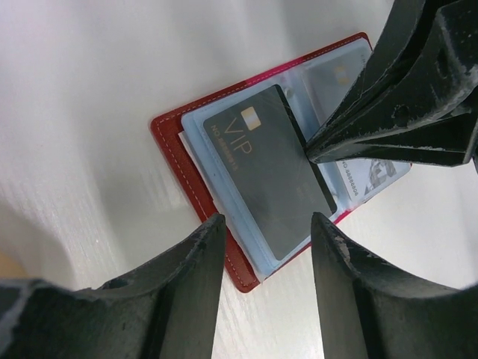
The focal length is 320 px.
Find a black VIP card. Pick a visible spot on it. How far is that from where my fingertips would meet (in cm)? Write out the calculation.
Where the fingertips would meet: pixel (267, 221), depth ≈ 14.9 cm
Black VIP card: pixel (254, 134), depth ≈ 17.7 cm
Forward = object depth − fingertip depth = 17.7 − 14.9 = 2.8 cm
Right of the fingertips ≈ -0.7 cm
Down from the fingertips ≈ -4.4 cm
Straight-line distance = √(forward² + right² + down²) = √(2.8² + (-0.7)² + (-4.4)²) = 5.3 cm
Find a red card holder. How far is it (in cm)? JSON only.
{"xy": [166, 127], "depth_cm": 16.2}
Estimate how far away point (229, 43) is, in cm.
18.0
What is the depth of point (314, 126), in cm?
19.6
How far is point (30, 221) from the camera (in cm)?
13.5
